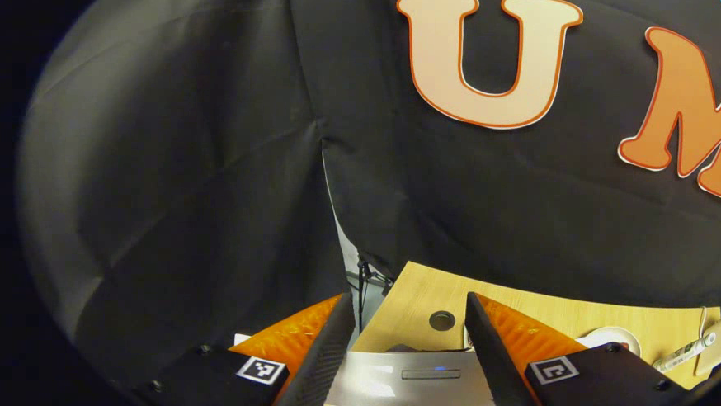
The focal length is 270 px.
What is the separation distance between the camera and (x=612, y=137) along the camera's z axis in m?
0.272

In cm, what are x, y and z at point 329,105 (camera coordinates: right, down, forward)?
(-9.1, -29.4, 66.1)

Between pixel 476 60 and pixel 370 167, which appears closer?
pixel 476 60

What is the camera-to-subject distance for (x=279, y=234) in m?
0.723

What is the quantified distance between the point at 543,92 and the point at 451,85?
6.83 inches

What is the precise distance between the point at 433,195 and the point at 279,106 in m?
0.463

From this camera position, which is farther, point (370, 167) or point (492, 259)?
point (370, 167)

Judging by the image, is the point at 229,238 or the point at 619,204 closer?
the point at 619,204

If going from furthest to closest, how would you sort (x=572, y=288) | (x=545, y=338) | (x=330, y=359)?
(x=572, y=288) > (x=330, y=359) > (x=545, y=338)

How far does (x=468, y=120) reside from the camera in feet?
1.475

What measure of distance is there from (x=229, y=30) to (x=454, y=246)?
2.706 feet

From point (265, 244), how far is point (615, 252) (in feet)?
2.838

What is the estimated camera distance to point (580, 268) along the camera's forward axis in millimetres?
447

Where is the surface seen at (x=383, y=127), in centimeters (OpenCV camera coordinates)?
(5.2, -21.3, 63.0)

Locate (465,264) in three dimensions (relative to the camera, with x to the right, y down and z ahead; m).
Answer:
(0.295, 0.205, 0.694)

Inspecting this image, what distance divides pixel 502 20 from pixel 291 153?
0.606 metres

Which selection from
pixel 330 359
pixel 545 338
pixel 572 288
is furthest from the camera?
pixel 572 288

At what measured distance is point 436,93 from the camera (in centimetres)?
45.9

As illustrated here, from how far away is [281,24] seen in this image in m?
0.499

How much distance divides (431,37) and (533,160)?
1.082 feet

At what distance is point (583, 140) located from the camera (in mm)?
314

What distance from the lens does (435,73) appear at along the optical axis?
0.432m

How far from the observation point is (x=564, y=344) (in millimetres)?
69
